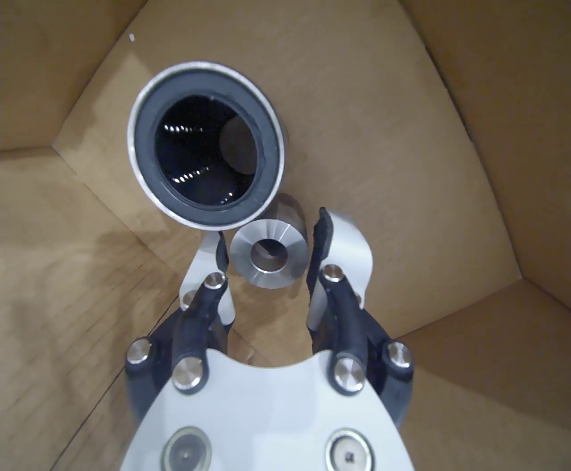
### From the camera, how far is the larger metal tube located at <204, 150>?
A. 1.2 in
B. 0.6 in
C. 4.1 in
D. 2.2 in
C. 4.1 in

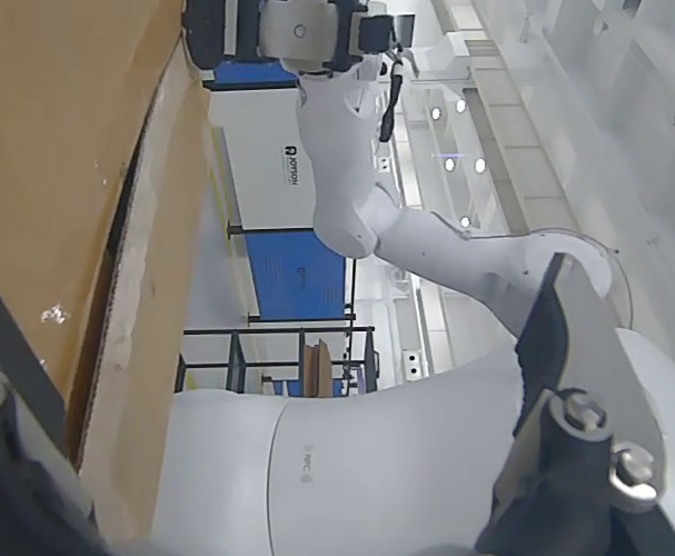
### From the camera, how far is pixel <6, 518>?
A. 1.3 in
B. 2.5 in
B. 2.5 in

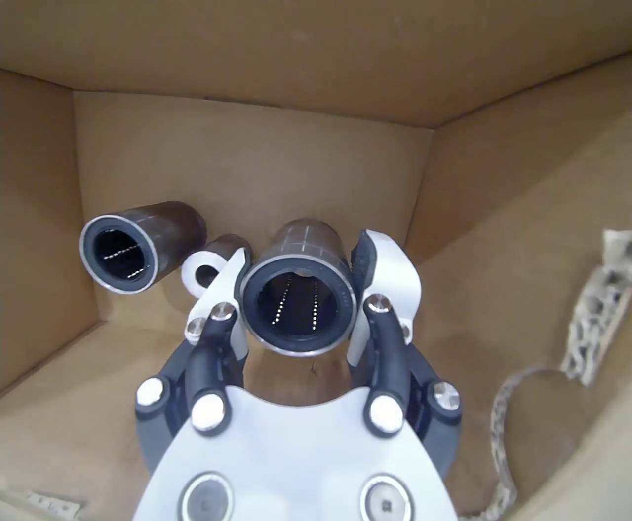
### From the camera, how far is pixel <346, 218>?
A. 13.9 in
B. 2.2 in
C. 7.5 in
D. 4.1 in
C. 7.5 in

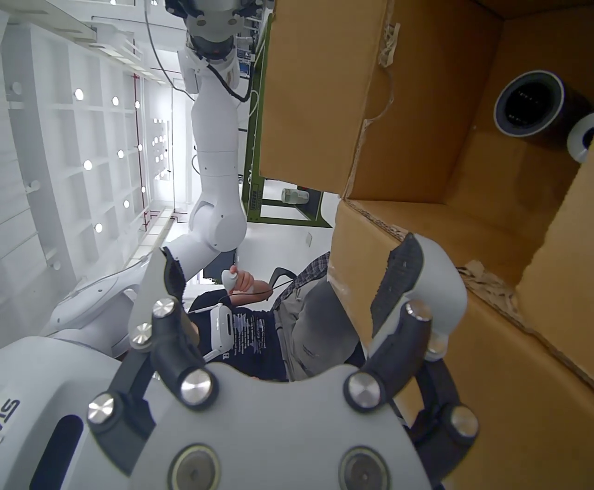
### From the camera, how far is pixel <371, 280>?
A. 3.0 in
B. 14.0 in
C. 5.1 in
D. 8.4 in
D. 8.4 in

